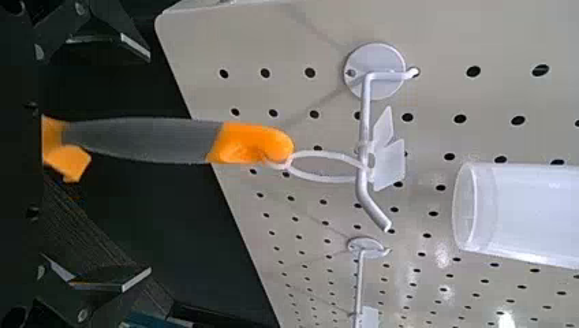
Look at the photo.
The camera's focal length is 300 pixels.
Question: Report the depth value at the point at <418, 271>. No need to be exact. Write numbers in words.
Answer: Eleven inches.

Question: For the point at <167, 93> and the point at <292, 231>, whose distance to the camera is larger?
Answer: The point at <292, 231>.

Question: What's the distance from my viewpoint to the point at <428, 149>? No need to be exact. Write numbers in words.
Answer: Eight inches.

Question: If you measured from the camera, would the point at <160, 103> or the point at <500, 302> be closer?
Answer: The point at <160, 103>.

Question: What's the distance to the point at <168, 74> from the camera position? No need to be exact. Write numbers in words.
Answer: Nine inches.

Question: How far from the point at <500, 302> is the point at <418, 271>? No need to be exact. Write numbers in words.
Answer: Three inches.

